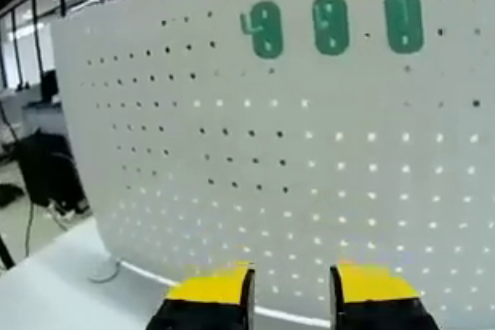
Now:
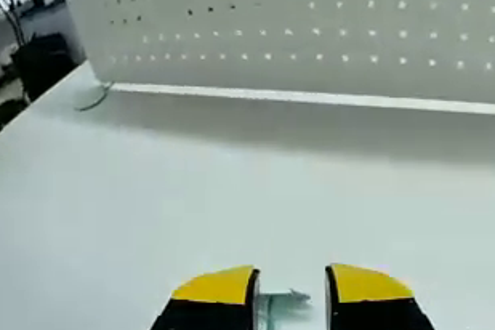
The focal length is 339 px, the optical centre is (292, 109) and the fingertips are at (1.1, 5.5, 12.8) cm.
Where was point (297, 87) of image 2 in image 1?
[297, 307]
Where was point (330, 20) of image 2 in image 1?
[332, 232]
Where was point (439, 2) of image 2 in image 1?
[438, 222]
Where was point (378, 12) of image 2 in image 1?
[379, 229]
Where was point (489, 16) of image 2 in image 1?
[485, 231]
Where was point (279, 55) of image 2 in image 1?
[279, 254]
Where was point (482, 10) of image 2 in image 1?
[480, 226]
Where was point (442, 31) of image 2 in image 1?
[438, 246]
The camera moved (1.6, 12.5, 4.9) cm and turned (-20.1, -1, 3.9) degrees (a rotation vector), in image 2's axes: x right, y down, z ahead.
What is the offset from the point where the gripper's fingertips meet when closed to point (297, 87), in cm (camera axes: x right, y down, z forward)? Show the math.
Same point in image 1: (297, 307)
Lens distortion: too large to triangulate
Depth by eye ≈ 33.6 cm
Right of the camera = (x - centre x) × depth / focal length = (297 - 292) × 33.6 / 339 = 0.5 cm
Down from the camera = (y - centre y) × depth / focal length = (87 - 109) × 33.6 / 339 = -2.2 cm
Offset = (right, down, depth) - fingertips = (0.5, -2.2, 33.6) - (1.1, 5.5, 12.8) = (-0.6, -7.7, 20.8) cm
Between the fingers? no
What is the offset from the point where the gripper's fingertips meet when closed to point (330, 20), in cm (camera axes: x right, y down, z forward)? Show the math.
Same point in image 1: (332, 232)
Lens distortion: too large to triangulate
Depth by eye ≈ 28.3 cm
Right of the camera ≈ 3.3 cm
Down from the camera ≈ -7.7 cm
Offset = (right, down, depth) - fingertips = (3.3, -7.7, 28.3) - (1.1, 5.5, 12.8) = (2.2, -13.2, 15.5) cm
Between the fingers? no
